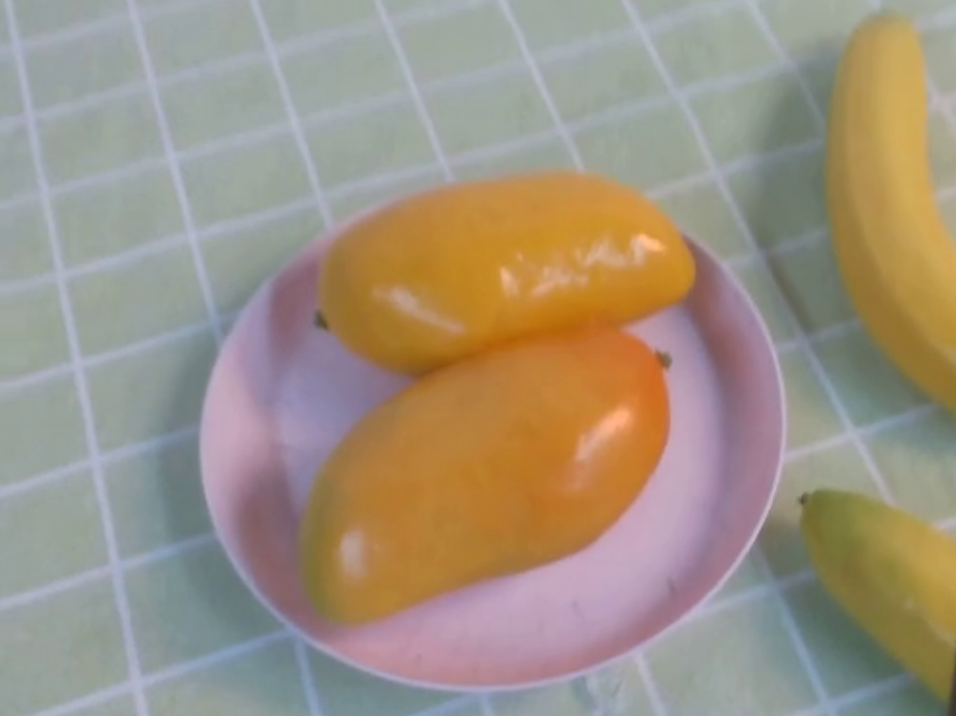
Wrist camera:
Picture-wise, does getting the mango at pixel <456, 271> to the pink plate at pixel <284, 392> require moving it down or up?
[A] up [B] down
=> B
In image coordinates, is the banana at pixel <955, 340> located right or left of the mango?
[A] right [B] left
=> A
Direction check: does moving the banana to the pink plate at pixel <284, 392> mean going left or right in the image?
[A] left [B] right
=> A
